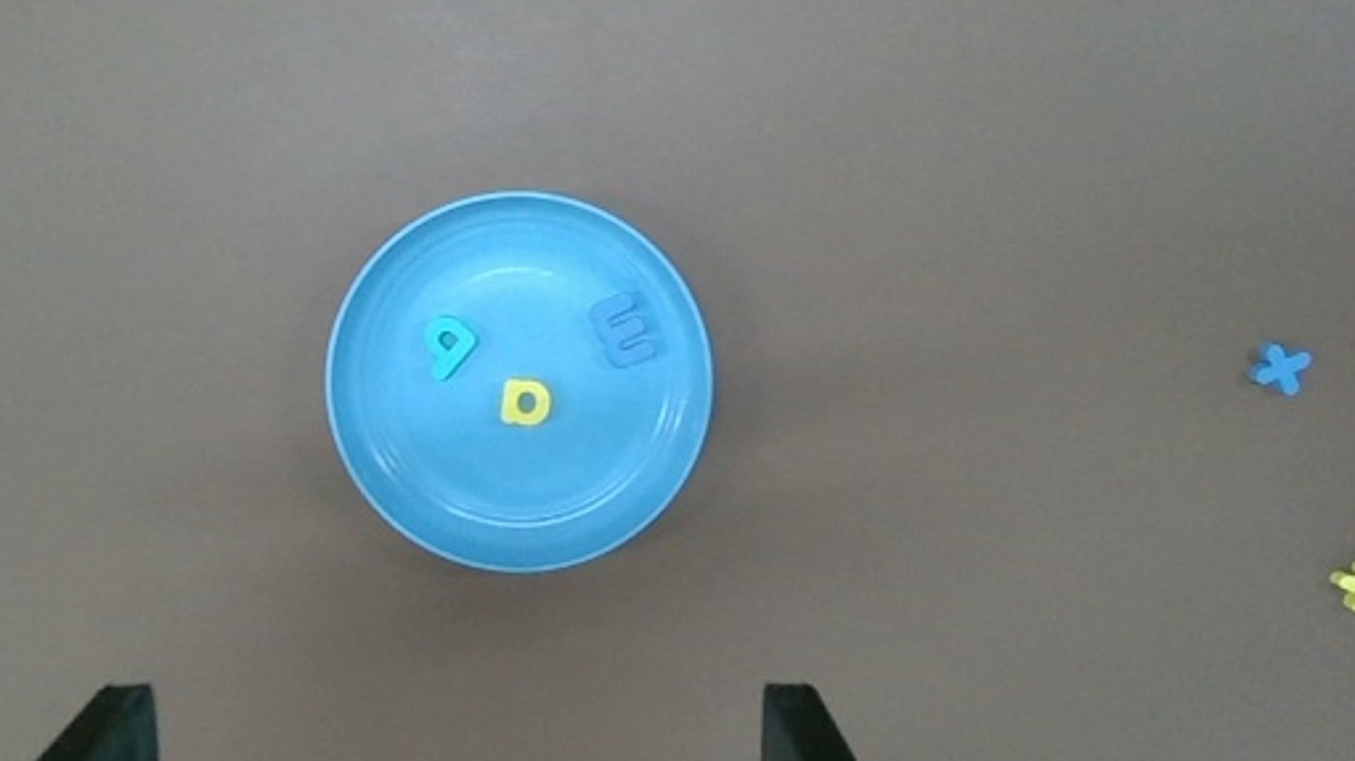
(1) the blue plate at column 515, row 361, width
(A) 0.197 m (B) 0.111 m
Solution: (A)
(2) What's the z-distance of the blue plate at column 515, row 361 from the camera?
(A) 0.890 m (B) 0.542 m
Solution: (B)
